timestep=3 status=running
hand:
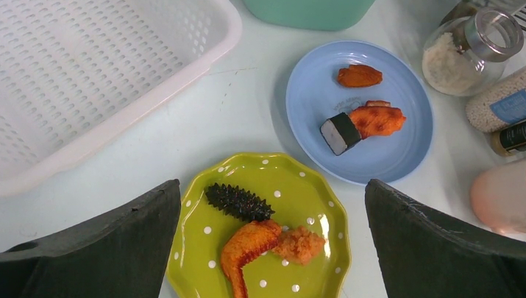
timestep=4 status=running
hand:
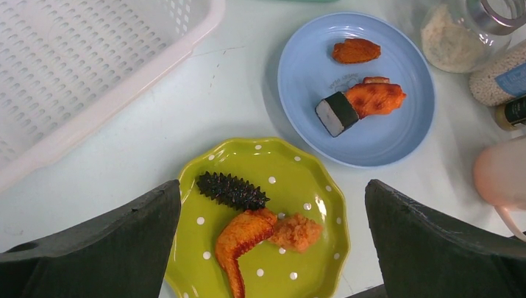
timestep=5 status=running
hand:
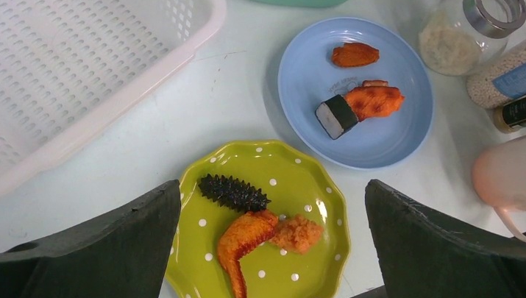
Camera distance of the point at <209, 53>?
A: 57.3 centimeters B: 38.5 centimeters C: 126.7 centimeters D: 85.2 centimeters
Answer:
B
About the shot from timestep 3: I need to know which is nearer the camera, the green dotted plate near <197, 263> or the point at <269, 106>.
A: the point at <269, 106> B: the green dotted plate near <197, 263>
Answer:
B
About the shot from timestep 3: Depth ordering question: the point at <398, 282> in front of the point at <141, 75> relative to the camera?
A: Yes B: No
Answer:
A
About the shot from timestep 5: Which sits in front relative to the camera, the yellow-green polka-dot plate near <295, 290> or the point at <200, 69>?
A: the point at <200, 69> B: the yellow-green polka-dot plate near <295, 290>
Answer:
B
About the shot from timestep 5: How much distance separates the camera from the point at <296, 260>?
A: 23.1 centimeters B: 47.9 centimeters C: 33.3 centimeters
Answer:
C
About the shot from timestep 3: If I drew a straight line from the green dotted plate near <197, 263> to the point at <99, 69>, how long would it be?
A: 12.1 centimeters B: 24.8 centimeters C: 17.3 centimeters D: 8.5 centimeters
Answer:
B
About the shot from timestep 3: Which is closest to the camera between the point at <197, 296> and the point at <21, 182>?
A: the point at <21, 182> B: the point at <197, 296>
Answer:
A
